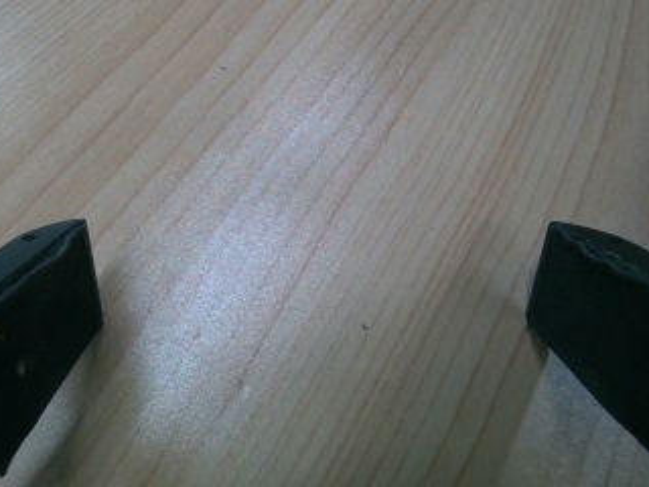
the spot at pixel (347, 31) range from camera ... 12.9 centimeters
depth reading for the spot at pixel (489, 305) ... 10.1 centimeters
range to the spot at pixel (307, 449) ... 8.5 centimeters
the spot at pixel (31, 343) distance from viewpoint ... 6.2 centimeters
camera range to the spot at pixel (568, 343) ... 8.1 centimeters
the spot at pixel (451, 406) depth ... 9.2 centimeters
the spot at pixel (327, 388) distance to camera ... 9.0 centimeters
